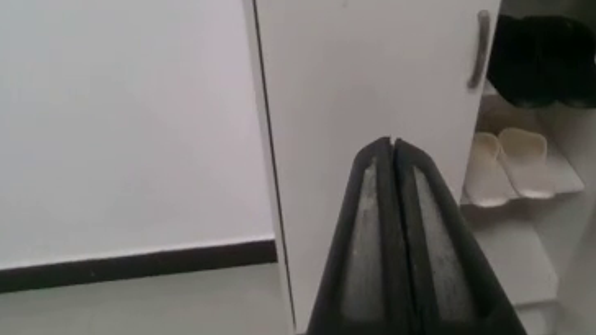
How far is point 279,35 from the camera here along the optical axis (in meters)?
0.51

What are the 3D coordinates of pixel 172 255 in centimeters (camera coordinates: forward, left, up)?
(113.3, 25.4, -18.2)

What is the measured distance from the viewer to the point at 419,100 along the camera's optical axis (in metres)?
0.59

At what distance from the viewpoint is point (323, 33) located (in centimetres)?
51.6

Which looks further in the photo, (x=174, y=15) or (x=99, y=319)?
(x=99, y=319)

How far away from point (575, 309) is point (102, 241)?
0.90 m

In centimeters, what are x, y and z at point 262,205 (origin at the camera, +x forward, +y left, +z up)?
(107.3, 6.6, -7.4)

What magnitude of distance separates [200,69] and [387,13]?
423 millimetres

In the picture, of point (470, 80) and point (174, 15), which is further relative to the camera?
point (174, 15)

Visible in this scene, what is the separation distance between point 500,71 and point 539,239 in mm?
473

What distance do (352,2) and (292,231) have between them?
0.32 meters

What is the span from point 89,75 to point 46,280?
1.671ft

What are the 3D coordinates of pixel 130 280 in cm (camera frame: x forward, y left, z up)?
(116.6, 35.0, -23.8)

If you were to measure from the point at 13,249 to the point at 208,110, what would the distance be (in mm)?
511

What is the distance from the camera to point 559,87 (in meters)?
0.66

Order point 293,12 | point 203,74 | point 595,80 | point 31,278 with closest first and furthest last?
point 293,12 < point 595,80 < point 203,74 < point 31,278

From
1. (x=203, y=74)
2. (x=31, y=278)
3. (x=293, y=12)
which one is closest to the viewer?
(x=293, y=12)

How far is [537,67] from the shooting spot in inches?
26.95

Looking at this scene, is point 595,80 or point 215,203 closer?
point 595,80

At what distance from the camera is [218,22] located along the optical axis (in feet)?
2.66

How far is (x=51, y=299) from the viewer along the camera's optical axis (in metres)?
1.15

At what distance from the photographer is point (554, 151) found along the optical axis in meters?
0.90

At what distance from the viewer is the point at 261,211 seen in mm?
1083
